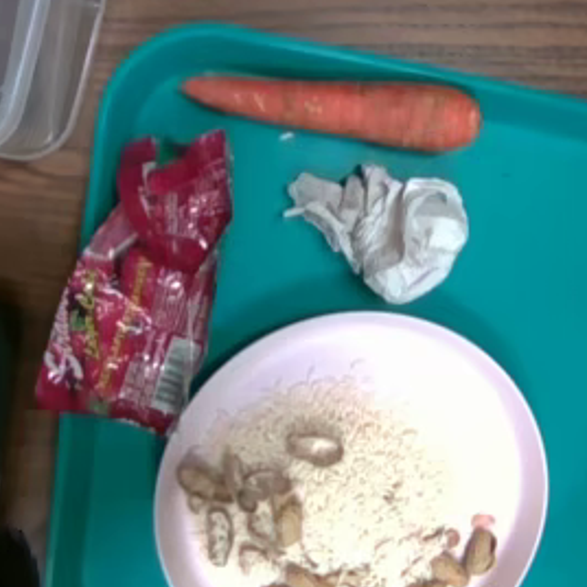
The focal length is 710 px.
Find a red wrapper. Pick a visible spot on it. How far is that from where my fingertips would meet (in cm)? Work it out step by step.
Where the fingertips would meet: at (369, 566), depth ~ 9.5 cm
Red wrapper: at (128, 342), depth ~ 30.1 cm
Forward = object depth - fingertip depth = 30.1 - 9.5 = 20.6 cm
Right of the fingertips ~ -10.4 cm
Down from the fingertips ~ -2.2 cm
Distance = sqrt(forward**2 + right**2 + down**2) = sqrt(20.6**2 + (-10.4)**2 + (-2.2)**2) = 23.2 cm
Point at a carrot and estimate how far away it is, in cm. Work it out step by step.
Pixel: (421, 117)
Edge pixels: (214, 108), (481, 119)
Size in pixels = sqrt((481 - 214)**2 + (119 - 108)**2) = 267 px
True size ~ 11.5 cm
Distance from the camera = focal length * true size / size in pixels = 710 * 11.5 / 267 = 30.6 cm
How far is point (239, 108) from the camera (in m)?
0.303
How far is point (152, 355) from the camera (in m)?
0.304
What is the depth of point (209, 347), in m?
0.329
